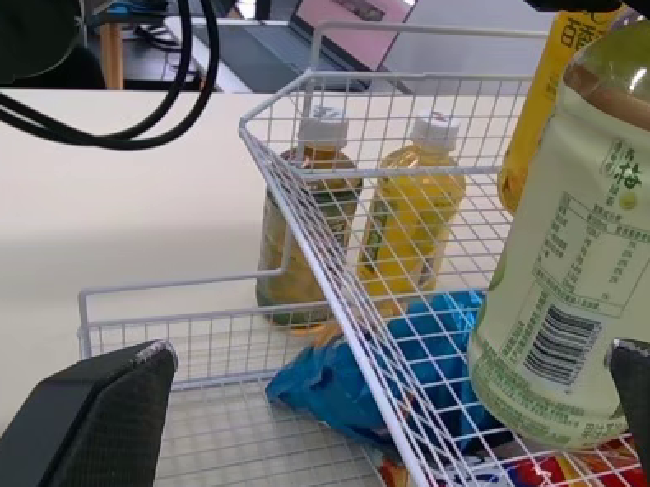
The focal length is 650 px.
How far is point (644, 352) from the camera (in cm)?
9.4
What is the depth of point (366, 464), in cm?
36.4
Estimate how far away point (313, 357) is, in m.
0.340
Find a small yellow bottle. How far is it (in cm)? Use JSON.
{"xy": [415, 206], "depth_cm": 41.1}
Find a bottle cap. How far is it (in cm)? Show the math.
Position in the image: (433, 129)
Opposite edges: (412, 126), (458, 132)
Size in pixels = sqrt((458 - 412)^2 + (132 - 126)^2) = 46 px
Real size ≈ 2.9 cm
Depth = focal length * real size / size in pixels = 650 * 2.9 / 46 = 41.0 cm
